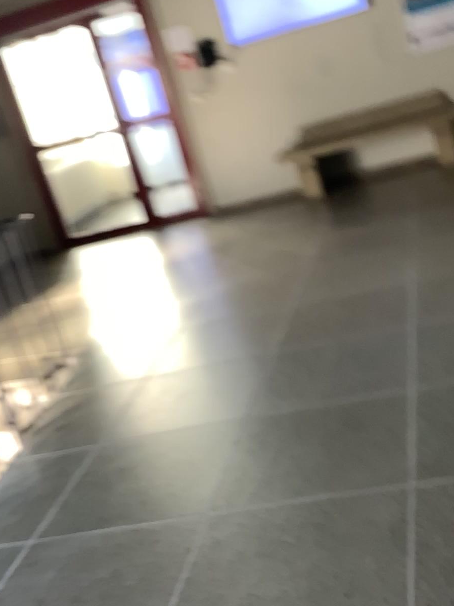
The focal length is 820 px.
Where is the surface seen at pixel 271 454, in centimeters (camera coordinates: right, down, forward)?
(16, 56, 305)

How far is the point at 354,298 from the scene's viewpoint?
436 centimetres

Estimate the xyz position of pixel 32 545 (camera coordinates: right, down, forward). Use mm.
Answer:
(-689, 857, 2956)

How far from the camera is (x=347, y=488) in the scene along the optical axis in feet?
8.77

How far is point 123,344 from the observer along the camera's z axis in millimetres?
4799

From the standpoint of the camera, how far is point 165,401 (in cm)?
385

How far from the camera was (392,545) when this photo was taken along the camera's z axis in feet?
7.64

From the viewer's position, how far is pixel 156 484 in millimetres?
3106

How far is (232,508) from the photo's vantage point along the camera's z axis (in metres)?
2.78

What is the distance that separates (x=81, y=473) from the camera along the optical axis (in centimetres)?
341

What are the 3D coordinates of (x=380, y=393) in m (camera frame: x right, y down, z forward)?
(0.61, 0.36, 3.24)

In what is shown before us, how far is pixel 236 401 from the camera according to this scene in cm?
360
